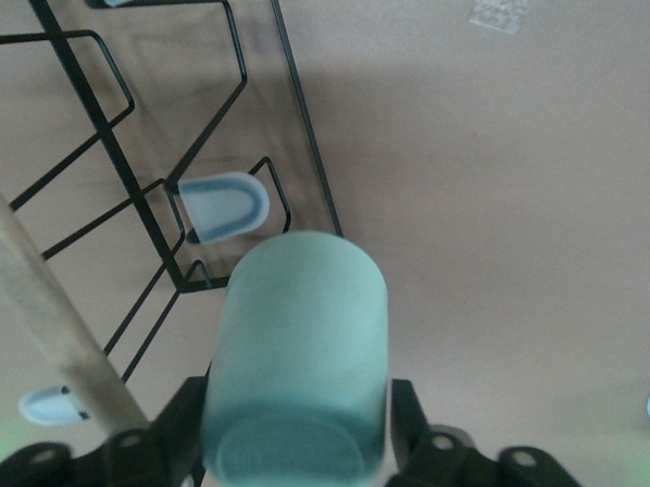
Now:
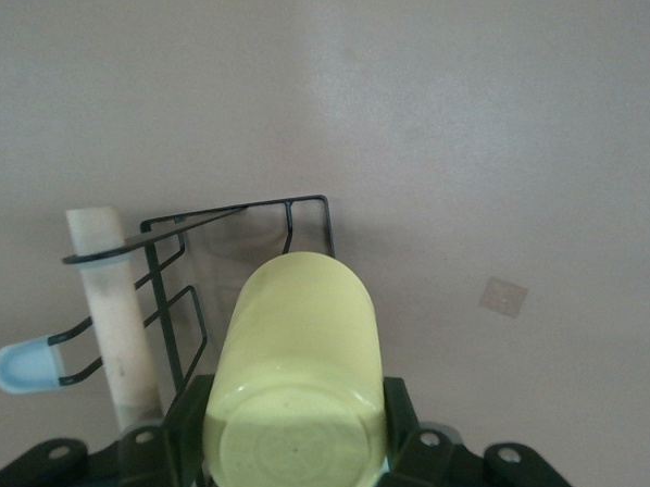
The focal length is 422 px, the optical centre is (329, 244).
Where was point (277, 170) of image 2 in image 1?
out of view
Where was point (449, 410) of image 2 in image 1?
[427, 167]
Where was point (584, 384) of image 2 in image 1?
[593, 118]
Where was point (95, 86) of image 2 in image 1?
out of view
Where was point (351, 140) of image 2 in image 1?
out of view
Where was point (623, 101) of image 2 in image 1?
out of view
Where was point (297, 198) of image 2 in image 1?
out of view
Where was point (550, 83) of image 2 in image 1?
out of view
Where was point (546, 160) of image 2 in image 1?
out of view
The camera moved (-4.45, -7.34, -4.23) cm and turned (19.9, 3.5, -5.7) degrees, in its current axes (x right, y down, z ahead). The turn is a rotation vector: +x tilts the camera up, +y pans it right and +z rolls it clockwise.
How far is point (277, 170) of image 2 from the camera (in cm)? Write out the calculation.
Same point in image 1: out of view, so can't triangulate
Depth by eye ≈ 28.9 cm
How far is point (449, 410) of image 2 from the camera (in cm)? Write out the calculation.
Same point in image 1: (427, 167)
Lens distortion: small
With the camera's turn undone = (427, 167) rotated by (-19.9, -3.5, 5.7) degrees = (400, 324)
Parallax in y = 324 − 410 = -86 px
Pixels from centre = 324 − 244 = 80 px
Depth = (focal length × move down − pixels from centre × move ahead) / parallax = (422 × (-7.34) − 80 × (-4.23)) / (-86) = (-3097.48 − (-338.4)) / (-86) = -2759.08 / (-86) = 32.1 cm
